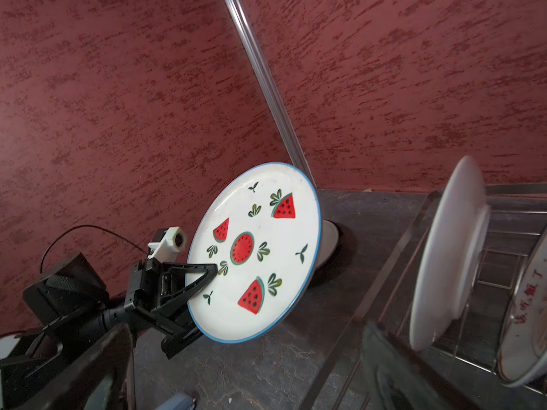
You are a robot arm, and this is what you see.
- Compute the x-y correction (gripper frame, no approach) needed to point the gripper at the dish rack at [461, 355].
- About 25.2 centimeters right and 18.0 centimeters down.
- In the direction the gripper is pointing, how far off is the dish rack?
- 10.4 centimeters.
